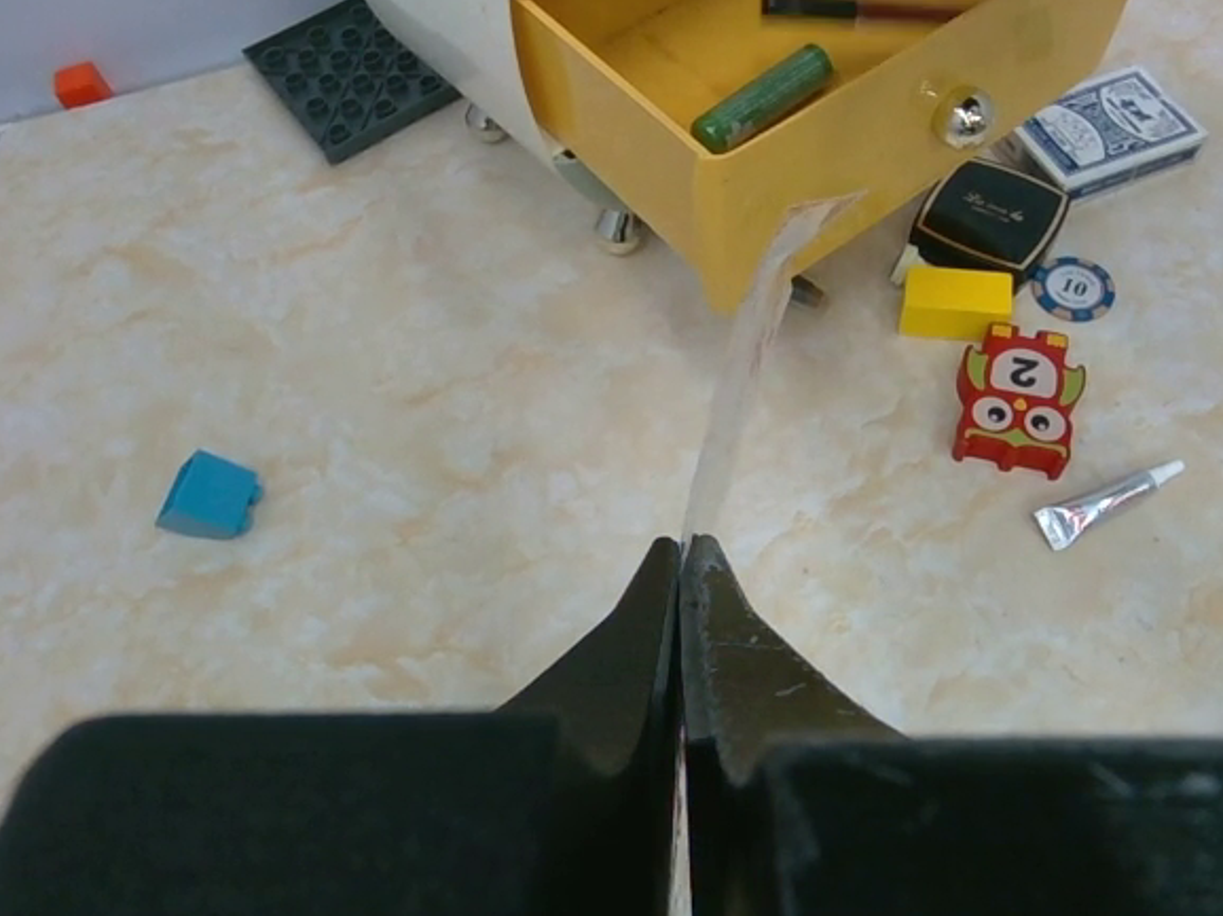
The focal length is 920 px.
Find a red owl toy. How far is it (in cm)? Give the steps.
Pixel: (1020, 386)
Endpoints: (958, 388), (1071, 409)
Span in pixels = sqrt((1071 - 958)^2 + (409 - 388)^2) = 115 px
Actual span ≈ 5.0 cm
Distance = focal length * actual span / span in pixels = 920 * 5.0 / 115 = 40.0 cm
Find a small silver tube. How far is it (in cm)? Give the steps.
Pixel: (1063, 517)
Endpoints: (1043, 534), (1183, 464)
Span in pixels = sqrt((1183 - 1043)^2 + (534 - 464)^2) = 157 px
Actual span ≈ 7.1 cm
Distance = focal length * actual span / span in pixels = 920 * 7.1 / 157 = 41.6 cm
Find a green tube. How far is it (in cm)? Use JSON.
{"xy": [790, 83], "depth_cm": 38.7}
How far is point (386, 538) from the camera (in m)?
0.424
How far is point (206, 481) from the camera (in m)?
0.419
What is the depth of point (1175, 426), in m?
0.419
